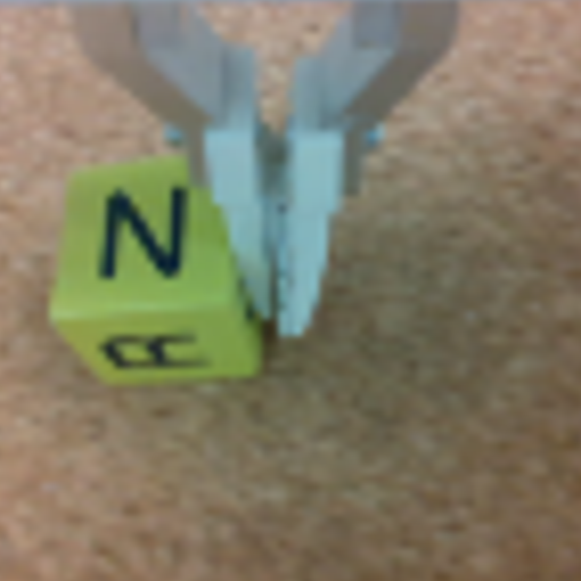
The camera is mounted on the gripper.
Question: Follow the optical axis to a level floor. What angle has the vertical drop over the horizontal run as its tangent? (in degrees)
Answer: 60°.

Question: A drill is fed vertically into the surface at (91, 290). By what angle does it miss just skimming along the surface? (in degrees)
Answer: 79°.

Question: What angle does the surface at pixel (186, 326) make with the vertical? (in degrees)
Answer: 4°.

